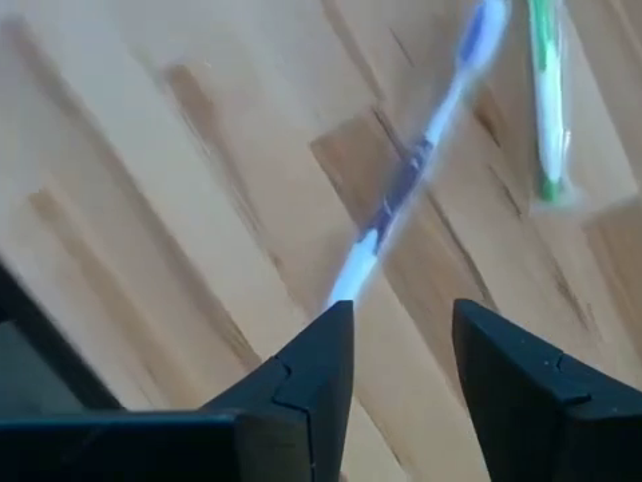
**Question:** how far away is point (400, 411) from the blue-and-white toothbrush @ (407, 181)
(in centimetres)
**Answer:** Straight line: 13.6 centimetres.

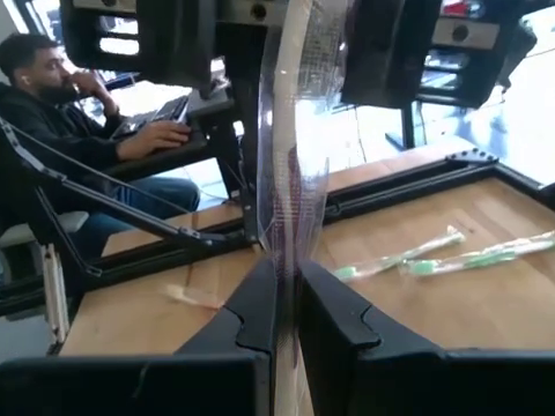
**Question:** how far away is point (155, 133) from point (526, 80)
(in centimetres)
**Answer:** Straight line: 344.4 centimetres.

